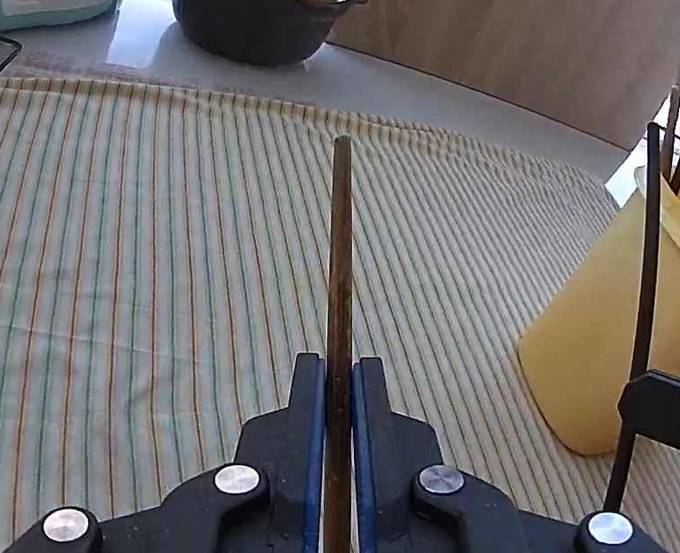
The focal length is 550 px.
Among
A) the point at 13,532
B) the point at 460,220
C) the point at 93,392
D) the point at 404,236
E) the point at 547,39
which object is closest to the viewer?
the point at 13,532

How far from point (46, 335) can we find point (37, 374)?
0.065 ft

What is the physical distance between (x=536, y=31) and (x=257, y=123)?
420 millimetres

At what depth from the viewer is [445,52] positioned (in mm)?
598

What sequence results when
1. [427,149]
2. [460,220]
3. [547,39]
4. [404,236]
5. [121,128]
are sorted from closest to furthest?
1. [121,128]
2. [404,236]
3. [460,220]
4. [427,149]
5. [547,39]

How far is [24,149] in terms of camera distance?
10.58 inches

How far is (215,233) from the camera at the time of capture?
0.956 ft

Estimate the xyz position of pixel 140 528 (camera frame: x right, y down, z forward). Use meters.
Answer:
(-0.030, 0.039, 0.073)

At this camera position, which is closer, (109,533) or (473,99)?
(109,533)

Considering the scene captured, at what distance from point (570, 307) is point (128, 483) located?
0.771ft

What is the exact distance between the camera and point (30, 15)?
0.34 meters

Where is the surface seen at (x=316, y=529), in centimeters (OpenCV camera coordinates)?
(-0.4, 3.8, 7.7)

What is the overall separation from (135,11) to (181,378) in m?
0.38

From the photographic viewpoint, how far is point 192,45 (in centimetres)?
43.6

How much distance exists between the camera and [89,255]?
0.805 ft

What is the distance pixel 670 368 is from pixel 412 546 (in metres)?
0.21

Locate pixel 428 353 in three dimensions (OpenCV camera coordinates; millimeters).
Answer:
(48, 42, 296)

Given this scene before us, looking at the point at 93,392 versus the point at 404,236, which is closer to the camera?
the point at 93,392

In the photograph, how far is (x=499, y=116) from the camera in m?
0.61

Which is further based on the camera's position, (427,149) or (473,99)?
(473,99)

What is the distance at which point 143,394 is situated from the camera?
0.21 m

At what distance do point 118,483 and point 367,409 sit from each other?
0.13 meters

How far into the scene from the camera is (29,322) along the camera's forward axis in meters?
0.21
